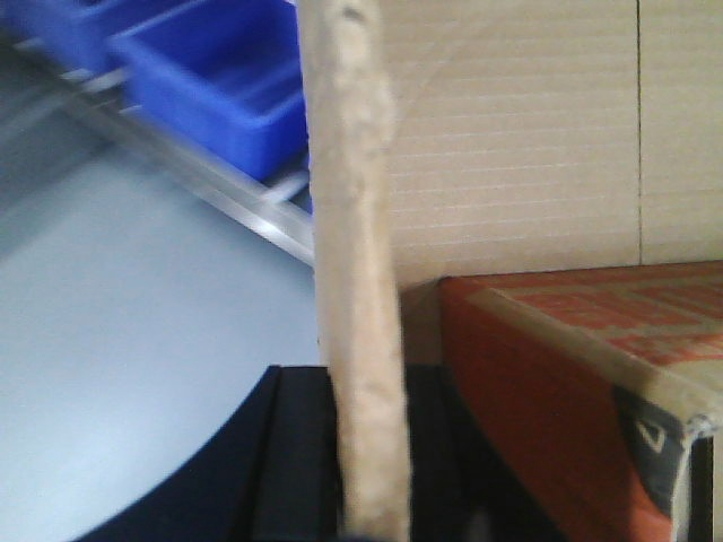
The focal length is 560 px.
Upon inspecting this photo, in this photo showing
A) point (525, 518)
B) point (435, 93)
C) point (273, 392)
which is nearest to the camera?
point (525, 518)

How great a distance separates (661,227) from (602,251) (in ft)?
0.104

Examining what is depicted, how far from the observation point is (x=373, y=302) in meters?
0.082

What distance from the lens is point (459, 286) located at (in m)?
0.246

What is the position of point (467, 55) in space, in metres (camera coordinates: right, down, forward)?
(0.054, -0.086, 0.253)

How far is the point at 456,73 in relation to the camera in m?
0.255

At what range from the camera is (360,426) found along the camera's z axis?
0.260 ft

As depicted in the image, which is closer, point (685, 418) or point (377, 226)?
point (377, 226)

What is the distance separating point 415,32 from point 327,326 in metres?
0.176

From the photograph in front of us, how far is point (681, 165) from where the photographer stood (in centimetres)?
27.3

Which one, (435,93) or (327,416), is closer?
(327,416)

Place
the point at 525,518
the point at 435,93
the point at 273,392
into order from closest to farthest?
the point at 525,518, the point at 273,392, the point at 435,93

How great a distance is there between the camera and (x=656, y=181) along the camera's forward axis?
27.2cm

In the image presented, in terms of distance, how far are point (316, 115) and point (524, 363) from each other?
0.377ft

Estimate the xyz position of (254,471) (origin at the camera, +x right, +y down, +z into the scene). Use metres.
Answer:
(-0.013, 0.031, 0.076)

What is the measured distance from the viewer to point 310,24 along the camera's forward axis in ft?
0.321

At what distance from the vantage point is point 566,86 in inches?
10.35

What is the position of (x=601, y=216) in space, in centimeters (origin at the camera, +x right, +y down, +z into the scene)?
(12.2, -1.4, 27.2)

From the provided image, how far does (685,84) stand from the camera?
0.269 metres

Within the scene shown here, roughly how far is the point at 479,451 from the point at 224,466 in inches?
1.43

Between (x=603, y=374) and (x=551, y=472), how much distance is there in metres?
0.047

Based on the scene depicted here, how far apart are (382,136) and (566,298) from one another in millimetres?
147

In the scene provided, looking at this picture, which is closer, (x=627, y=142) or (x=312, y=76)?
(x=312, y=76)
